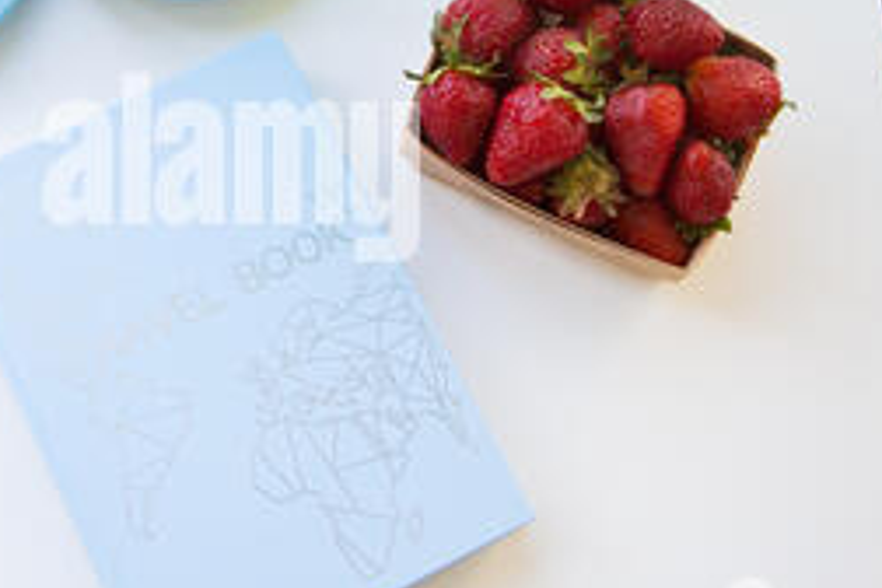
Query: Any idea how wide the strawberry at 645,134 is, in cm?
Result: 2.7
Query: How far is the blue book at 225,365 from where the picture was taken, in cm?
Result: 68.2
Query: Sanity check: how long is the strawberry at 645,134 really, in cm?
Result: 4.0
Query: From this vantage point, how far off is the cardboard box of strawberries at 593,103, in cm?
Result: 64.3
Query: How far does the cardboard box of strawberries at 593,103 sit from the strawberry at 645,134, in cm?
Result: 2.2
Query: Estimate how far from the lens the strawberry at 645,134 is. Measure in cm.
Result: 63.5
